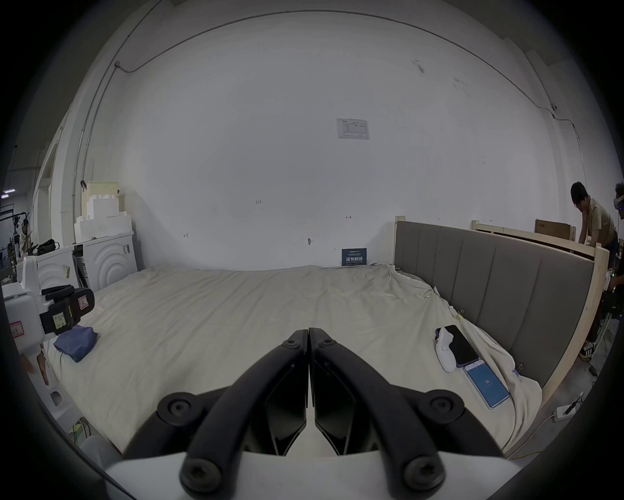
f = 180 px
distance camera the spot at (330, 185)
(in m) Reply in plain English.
The spot at (330, 185) is at a depth of 1.170 metres.
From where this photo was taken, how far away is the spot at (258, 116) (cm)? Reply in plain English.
The spot at (258, 116) sits 106.3 centimetres from the camera.
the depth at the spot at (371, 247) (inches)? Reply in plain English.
The spot at (371, 247) has a depth from the camera of 49.1 inches.
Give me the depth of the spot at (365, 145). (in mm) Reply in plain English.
The spot at (365, 145) lies at roughly 1109 millimetres from the camera.
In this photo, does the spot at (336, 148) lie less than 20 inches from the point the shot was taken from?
No
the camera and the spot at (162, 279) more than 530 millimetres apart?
Yes
